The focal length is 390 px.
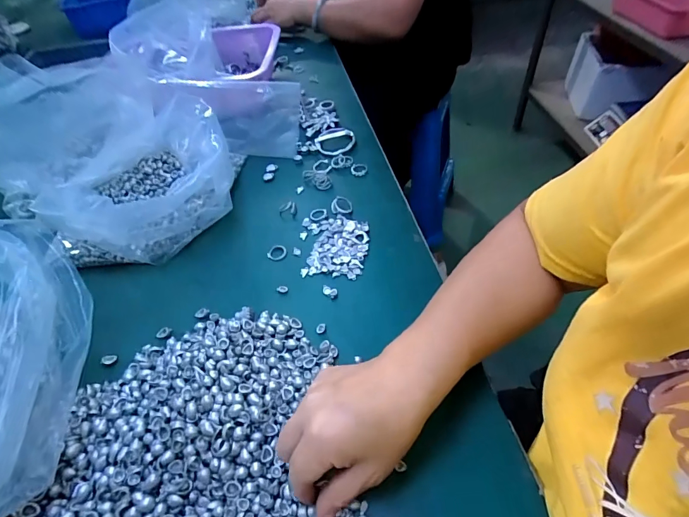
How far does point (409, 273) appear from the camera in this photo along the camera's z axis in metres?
0.429

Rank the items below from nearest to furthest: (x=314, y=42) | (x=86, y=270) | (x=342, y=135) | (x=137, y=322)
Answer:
1. (x=137, y=322)
2. (x=86, y=270)
3. (x=342, y=135)
4. (x=314, y=42)

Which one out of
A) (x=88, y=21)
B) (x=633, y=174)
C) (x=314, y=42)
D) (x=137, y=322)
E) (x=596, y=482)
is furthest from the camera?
(x=88, y=21)

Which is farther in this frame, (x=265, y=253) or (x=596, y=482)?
(x=265, y=253)

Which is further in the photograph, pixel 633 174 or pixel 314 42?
pixel 314 42

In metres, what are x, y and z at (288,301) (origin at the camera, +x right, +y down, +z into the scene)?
(-0.058, 0.045, 0.409)

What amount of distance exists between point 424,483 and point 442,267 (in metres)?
0.940

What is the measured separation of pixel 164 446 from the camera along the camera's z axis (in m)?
0.304

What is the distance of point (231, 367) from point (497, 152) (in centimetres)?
153.4

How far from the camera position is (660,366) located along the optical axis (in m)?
0.187

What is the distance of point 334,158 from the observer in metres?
0.550

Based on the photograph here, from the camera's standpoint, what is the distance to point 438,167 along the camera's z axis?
4.235 feet

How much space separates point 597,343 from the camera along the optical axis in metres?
0.210

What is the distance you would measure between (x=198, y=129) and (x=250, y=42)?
0.367 m

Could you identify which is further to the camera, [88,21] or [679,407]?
[88,21]

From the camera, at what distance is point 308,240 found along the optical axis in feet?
1.528

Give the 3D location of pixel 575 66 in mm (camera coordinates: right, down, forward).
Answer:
(757, -631, 1287)

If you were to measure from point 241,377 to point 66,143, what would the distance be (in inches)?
17.33

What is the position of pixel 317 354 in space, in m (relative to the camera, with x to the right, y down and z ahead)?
(-0.025, 0.089, 0.363)

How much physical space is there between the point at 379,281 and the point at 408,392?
0.583 ft

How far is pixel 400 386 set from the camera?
26.0cm

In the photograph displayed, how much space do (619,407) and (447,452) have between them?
0.140m

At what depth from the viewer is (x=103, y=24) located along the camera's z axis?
100.5 cm
